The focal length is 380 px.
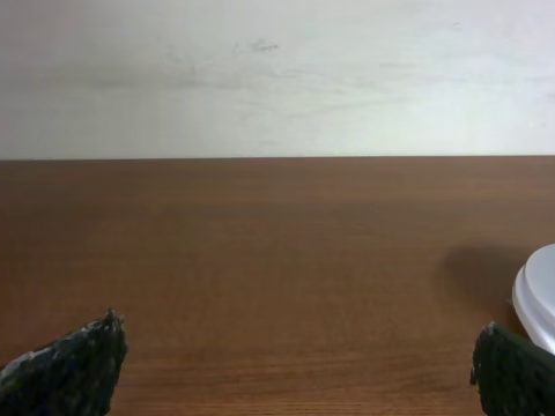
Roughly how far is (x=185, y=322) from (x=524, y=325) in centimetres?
28.3

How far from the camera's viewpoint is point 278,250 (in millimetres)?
412

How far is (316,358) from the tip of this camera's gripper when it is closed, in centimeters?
21.3

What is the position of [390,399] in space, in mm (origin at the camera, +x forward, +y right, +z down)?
(257, 79, 135)

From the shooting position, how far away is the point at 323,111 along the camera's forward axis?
592 mm

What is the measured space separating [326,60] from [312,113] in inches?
3.25

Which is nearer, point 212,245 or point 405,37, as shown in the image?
point 212,245

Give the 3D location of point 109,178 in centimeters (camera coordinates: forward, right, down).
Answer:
(58.4, -25.2, -4.4)

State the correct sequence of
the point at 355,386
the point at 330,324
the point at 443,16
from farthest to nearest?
the point at 443,16 > the point at 330,324 > the point at 355,386

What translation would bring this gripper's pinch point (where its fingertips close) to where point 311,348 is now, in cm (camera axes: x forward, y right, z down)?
(20.3, 2.1, 7.8)

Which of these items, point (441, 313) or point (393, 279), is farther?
point (393, 279)

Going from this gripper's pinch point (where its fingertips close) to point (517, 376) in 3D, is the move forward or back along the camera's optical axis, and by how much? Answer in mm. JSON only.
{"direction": "back", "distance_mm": 18}

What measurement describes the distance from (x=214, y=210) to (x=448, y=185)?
32.9cm

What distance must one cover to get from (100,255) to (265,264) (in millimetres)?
180

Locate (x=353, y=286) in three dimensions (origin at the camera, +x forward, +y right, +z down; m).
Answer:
(0.357, 0.073, 0.075)

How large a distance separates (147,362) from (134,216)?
0.232 meters

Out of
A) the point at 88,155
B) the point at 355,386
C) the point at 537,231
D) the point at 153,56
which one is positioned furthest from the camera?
the point at 88,155

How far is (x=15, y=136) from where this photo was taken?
64.6cm

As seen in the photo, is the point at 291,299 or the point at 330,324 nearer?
the point at 330,324

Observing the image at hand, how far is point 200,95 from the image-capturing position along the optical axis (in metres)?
0.593

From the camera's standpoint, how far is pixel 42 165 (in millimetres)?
637

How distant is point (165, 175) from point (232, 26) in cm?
24.0

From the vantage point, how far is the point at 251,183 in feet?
1.819

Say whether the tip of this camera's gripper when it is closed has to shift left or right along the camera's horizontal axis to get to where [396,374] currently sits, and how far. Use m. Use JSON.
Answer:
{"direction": "right", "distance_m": 0.082}

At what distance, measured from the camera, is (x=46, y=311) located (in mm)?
351

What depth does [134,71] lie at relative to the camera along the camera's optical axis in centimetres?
58.1

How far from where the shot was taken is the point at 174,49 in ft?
1.842
